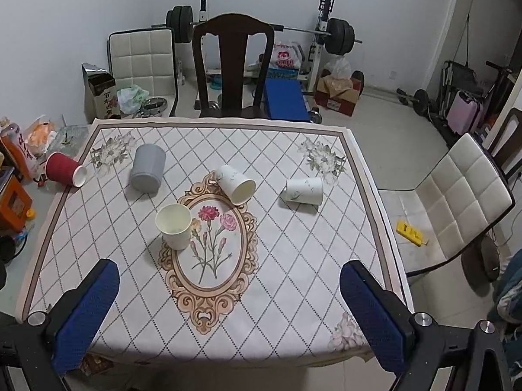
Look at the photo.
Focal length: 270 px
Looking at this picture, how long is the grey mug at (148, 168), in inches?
5.1 in
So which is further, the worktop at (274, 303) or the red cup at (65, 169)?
the red cup
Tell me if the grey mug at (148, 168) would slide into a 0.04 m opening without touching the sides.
no
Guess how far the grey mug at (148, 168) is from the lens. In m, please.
0.628 m
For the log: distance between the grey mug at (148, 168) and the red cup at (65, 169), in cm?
25.0 cm
